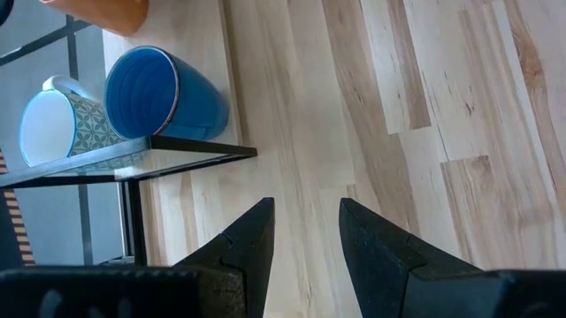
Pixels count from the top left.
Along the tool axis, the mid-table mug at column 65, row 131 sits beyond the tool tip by 17.4 cm.
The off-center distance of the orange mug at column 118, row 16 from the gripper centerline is 22.2 cm to the left.
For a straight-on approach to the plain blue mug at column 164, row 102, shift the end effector 14.1 cm to the left and 1.1 cm up.
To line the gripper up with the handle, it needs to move 25.5 cm to the left.
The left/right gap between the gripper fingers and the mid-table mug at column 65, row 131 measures 22.6 cm to the left.
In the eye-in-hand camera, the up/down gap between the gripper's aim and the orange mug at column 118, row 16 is 10.6 cm up.
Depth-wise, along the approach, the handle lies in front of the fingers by 21.9 cm.
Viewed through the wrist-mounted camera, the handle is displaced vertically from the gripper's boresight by 3.1 cm up.
